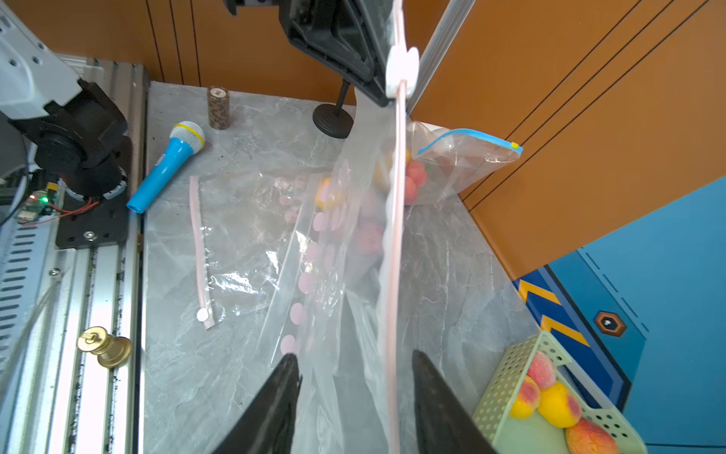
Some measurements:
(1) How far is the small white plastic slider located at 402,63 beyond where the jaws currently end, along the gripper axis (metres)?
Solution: 0.042
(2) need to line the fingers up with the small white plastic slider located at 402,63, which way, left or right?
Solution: right
